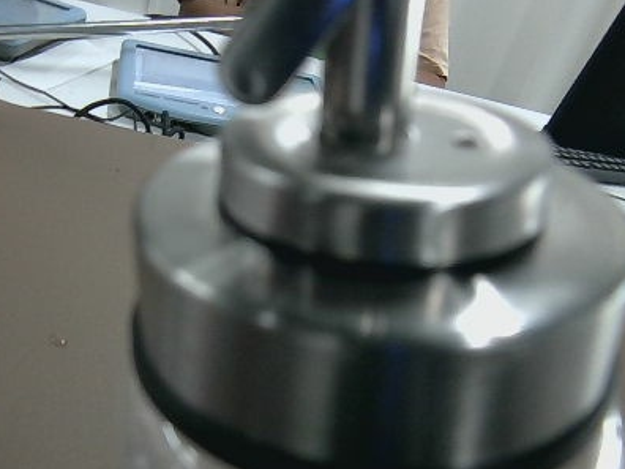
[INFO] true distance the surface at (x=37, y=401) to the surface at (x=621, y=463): 0.313 metres.
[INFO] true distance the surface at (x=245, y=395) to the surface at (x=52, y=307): 0.196 metres.
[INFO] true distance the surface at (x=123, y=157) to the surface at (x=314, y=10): 0.405 metres.
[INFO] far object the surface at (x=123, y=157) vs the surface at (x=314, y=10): The surface at (x=123, y=157).
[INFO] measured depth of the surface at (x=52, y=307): 0.401 metres.
